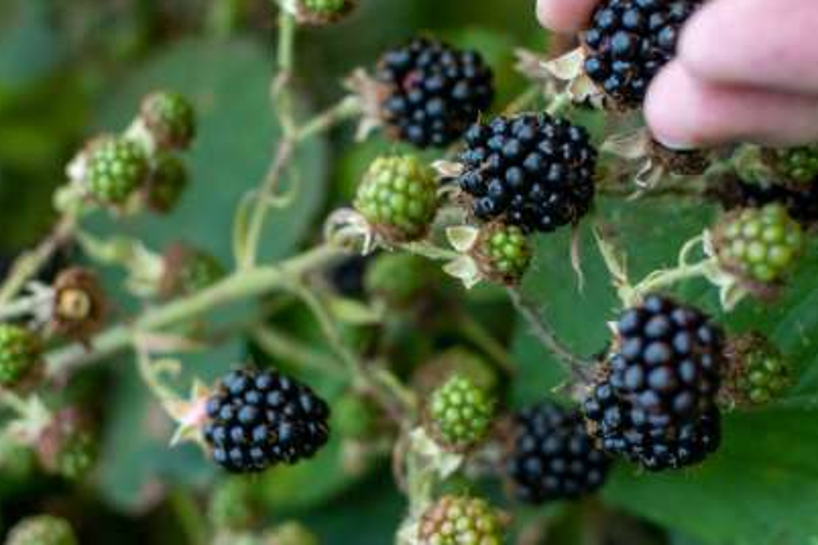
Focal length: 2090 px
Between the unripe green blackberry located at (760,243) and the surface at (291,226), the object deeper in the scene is the surface at (291,226).
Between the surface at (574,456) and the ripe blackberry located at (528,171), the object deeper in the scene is the surface at (574,456).
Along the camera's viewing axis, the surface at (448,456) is 38 cm out.
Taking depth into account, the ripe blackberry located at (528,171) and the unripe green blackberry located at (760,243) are 4 cm apart.
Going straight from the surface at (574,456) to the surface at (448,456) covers 3 cm.
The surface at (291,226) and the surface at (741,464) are 12 cm apart.
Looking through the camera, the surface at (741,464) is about 38 cm away.
